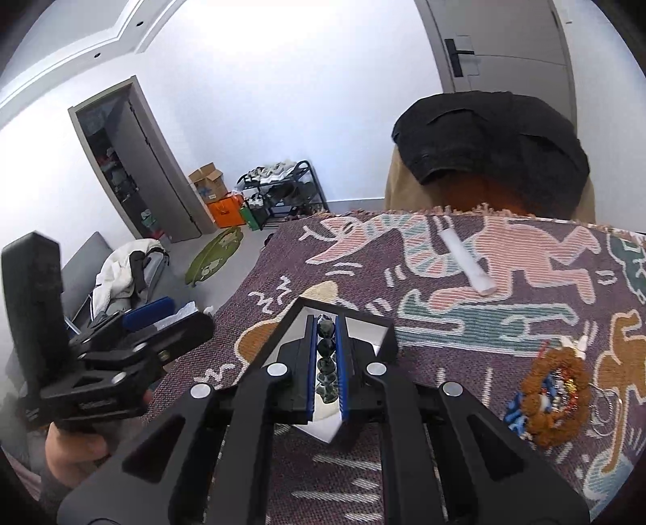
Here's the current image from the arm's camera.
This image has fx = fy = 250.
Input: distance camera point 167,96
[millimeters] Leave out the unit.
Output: 1710
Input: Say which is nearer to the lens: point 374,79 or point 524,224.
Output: point 524,224
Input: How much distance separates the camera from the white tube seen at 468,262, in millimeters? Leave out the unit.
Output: 274
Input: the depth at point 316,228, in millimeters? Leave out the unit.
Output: 436
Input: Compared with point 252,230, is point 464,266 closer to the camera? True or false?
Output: true
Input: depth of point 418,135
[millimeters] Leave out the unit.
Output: 440
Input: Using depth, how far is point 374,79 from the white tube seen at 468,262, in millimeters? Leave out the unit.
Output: 1418
